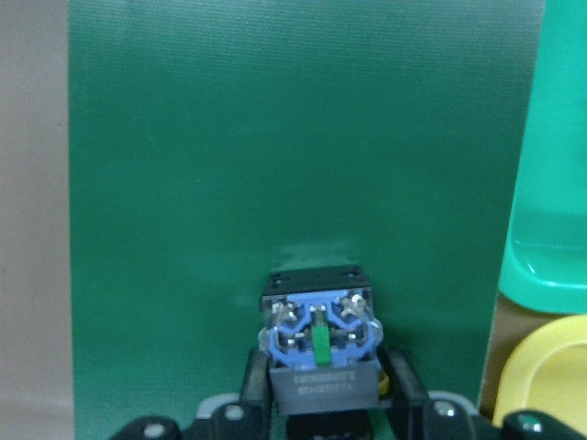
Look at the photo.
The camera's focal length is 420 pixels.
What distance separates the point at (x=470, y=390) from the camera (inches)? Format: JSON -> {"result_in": 6.0}
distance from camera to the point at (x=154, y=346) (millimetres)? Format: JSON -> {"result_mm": 151}
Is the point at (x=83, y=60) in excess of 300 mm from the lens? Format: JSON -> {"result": false}
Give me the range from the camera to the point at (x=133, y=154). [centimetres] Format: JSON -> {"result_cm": 14.0}
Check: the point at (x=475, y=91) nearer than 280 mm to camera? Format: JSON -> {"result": true}
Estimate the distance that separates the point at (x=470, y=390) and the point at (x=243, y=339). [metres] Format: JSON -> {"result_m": 0.084}
